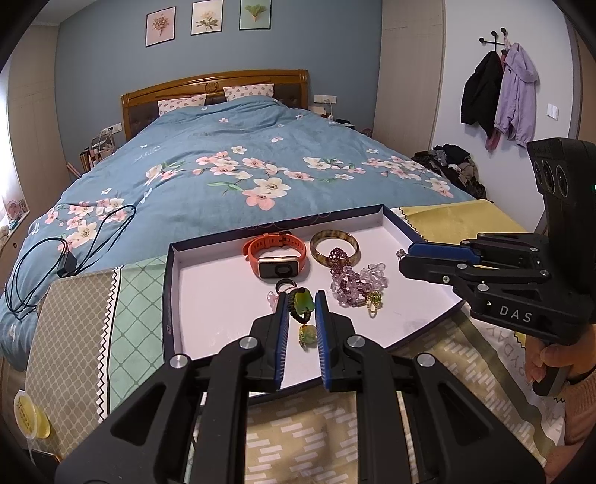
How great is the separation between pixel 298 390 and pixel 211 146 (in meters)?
0.871

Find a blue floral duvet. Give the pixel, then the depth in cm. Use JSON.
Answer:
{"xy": [242, 175], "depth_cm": 58.1}

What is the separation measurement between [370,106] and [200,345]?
9.214ft

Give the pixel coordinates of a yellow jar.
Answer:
(32, 419)

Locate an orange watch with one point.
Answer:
(278, 255)

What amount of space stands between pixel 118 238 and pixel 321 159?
2.425 ft

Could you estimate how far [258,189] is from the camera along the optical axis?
0.534m

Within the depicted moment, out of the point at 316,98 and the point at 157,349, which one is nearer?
the point at 157,349

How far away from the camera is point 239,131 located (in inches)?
45.91

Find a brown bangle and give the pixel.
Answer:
(334, 246)

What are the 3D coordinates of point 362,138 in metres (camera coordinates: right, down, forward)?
(0.337, -0.553, 1.132)

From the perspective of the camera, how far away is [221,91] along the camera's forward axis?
5.405 ft

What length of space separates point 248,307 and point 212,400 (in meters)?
0.169

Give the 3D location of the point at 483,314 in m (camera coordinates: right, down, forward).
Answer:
(0.102, 0.041, 0.092)

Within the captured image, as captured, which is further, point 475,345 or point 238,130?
point 238,130

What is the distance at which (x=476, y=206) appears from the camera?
41.7 cm

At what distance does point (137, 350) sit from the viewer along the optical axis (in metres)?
0.160

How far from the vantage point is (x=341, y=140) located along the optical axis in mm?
1075

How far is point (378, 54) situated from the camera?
1.844 m

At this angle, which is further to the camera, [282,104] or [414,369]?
[282,104]

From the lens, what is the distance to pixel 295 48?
65.16 inches

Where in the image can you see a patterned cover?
[93, 335]

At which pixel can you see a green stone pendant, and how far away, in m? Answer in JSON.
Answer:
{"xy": [303, 303], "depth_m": 0.124}
